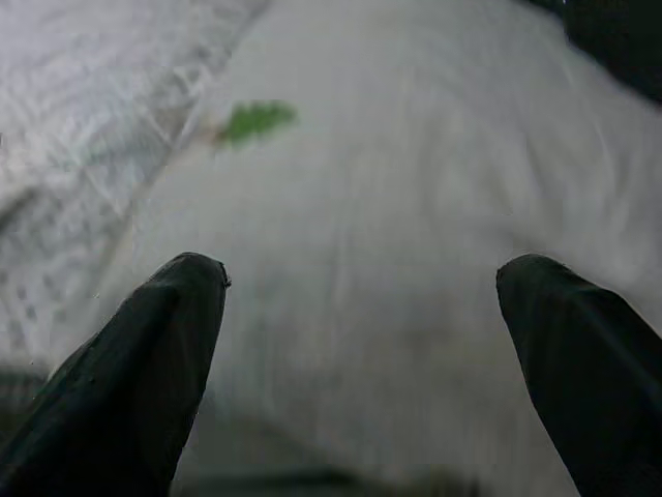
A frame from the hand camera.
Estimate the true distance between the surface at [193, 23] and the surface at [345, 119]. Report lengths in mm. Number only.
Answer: 705
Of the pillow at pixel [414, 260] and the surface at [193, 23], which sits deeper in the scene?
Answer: surface at [193, 23]
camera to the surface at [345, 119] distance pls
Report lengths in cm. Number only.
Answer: 21.1
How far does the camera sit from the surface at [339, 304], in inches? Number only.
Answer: 6.9
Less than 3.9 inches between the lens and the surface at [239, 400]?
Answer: no
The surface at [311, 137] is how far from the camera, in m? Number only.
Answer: 0.208
